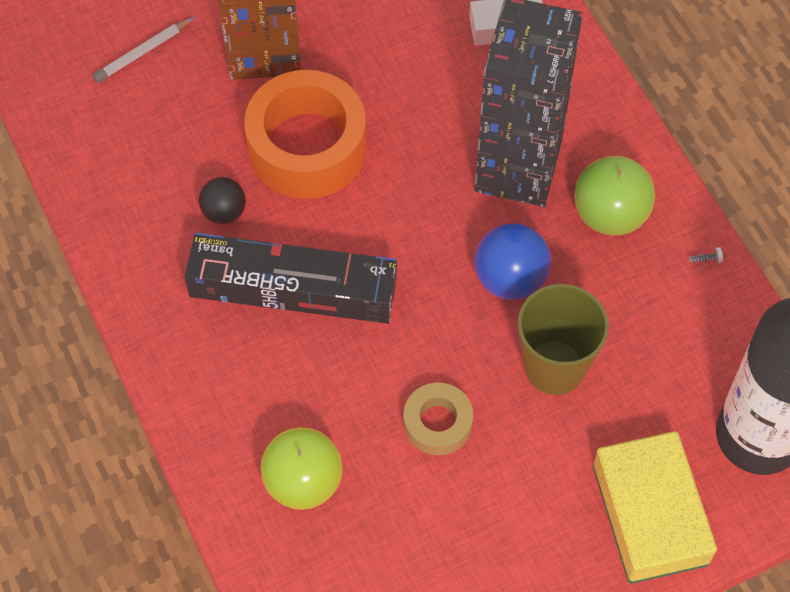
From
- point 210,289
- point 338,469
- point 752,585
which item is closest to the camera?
point 338,469

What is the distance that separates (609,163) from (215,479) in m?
0.446

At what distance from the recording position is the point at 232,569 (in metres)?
1.427

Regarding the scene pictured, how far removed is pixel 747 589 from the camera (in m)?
2.137

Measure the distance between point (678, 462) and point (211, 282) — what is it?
43.2 centimetres

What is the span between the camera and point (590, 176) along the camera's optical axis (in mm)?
1531

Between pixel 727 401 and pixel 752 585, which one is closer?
pixel 727 401

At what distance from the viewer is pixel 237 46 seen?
1601 millimetres

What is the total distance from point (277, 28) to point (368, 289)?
268 millimetres

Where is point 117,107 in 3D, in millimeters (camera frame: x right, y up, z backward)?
(-264, 180, -1635)

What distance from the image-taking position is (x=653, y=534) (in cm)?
139.9

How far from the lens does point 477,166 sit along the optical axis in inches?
61.03

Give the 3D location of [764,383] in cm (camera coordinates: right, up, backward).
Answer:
(28.6, -6.8, -132.8)

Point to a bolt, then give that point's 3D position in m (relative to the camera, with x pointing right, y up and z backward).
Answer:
(708, 257), at (0.283, 0.035, -1.550)

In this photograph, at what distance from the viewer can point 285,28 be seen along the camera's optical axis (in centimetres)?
158.2

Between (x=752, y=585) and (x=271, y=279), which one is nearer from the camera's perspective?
(x=271, y=279)

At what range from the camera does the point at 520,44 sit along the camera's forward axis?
4.666ft

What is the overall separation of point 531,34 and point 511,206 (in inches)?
8.20
